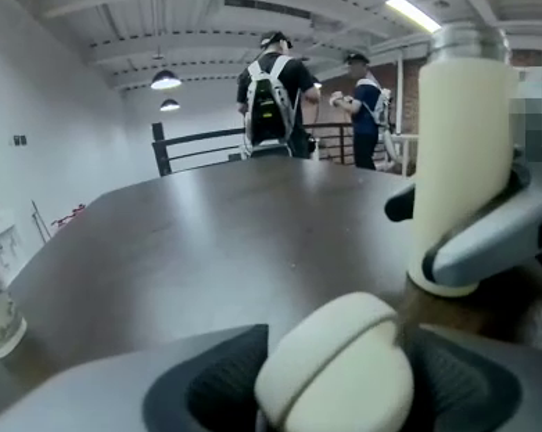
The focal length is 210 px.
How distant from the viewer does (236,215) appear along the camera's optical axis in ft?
1.00

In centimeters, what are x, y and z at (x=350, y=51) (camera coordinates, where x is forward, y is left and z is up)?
(373.6, -145.3, 364.4)

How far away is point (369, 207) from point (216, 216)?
0.715 ft

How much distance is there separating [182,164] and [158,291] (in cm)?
589.1

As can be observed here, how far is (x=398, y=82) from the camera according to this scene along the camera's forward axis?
3.24 m

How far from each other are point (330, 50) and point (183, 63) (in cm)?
342.4

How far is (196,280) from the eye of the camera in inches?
6.78

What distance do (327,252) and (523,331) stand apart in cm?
16.4

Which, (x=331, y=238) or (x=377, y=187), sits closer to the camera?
(x=331, y=238)

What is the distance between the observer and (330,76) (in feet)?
15.28

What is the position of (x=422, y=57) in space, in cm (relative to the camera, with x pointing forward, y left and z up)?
(265.7, -247.1, 303.0)

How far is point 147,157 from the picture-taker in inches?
202.28

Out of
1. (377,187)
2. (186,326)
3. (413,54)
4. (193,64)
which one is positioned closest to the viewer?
(186,326)

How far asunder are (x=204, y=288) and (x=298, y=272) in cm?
7.4

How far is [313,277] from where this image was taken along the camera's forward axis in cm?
15.3

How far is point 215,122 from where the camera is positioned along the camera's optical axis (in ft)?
19.01

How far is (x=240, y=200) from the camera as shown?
0.37m

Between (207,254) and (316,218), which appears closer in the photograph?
(207,254)

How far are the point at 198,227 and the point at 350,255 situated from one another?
0.640 ft

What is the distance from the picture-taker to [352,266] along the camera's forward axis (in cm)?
15.7

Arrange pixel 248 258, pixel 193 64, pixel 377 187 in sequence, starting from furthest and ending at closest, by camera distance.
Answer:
1. pixel 193 64
2. pixel 377 187
3. pixel 248 258

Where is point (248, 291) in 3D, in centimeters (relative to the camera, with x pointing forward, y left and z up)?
(15.0, 1.8, -5.4)
